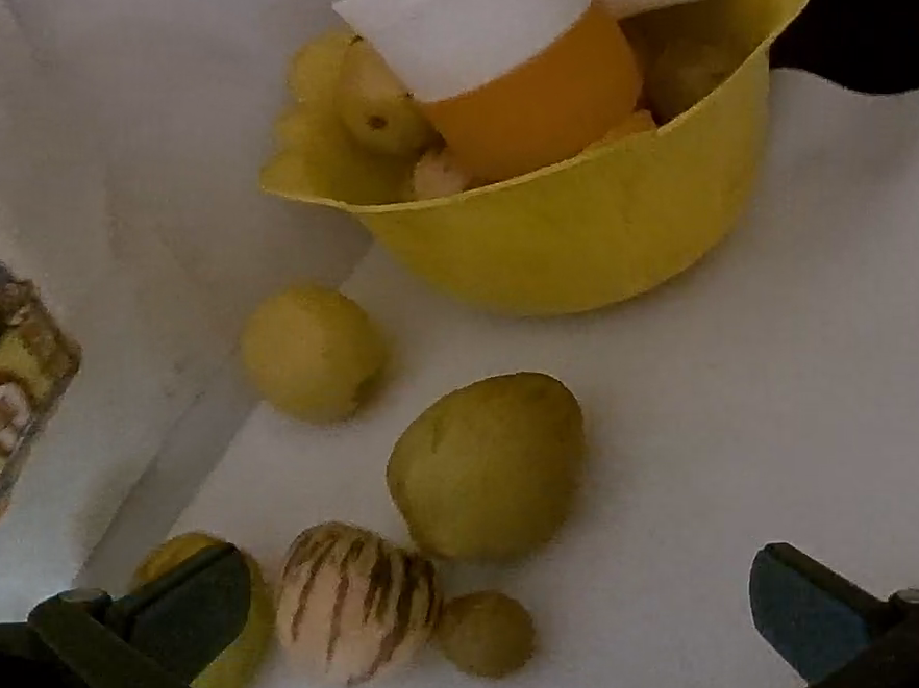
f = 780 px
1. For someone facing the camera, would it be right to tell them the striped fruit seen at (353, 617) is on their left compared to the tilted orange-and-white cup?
No.
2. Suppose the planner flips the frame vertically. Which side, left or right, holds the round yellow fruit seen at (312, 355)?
Left.
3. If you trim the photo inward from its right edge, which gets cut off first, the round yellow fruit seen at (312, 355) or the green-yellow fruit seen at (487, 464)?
The green-yellow fruit.
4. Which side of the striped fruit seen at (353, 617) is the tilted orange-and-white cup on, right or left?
Right.
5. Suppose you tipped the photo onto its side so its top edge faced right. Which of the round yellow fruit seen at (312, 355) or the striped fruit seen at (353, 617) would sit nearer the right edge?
The round yellow fruit.
